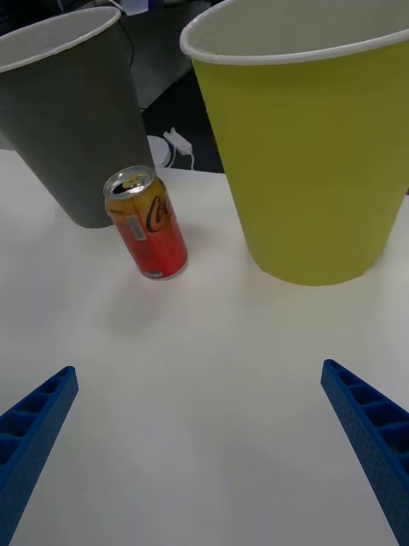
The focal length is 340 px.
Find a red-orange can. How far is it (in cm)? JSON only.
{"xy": [146, 223], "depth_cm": 33.8}
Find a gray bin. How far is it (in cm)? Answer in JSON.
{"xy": [73, 110], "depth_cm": 37.4}
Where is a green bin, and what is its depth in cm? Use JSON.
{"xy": [312, 144], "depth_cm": 22.4}
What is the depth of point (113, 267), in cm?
44.6
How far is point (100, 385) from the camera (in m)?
0.329
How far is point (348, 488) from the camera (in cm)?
23.4
